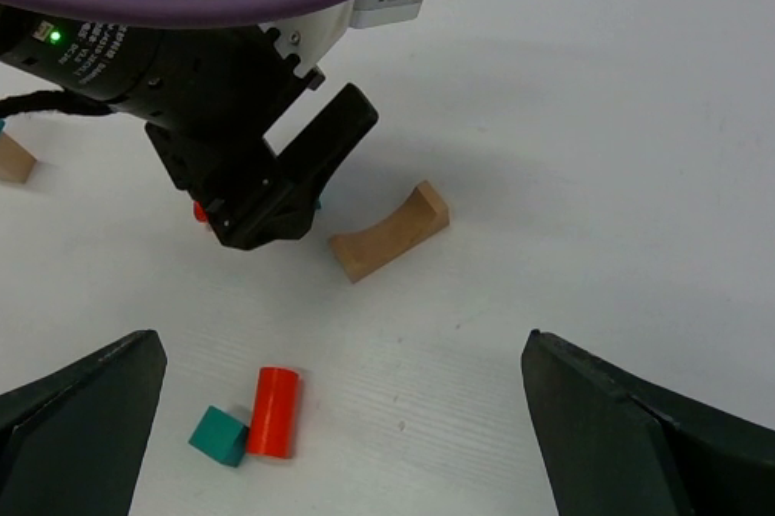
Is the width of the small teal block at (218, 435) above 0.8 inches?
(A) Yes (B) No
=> A
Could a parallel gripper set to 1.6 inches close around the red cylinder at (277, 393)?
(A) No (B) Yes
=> B
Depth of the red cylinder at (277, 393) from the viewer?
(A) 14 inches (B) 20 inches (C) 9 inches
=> A
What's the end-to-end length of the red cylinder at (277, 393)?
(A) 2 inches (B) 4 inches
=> A
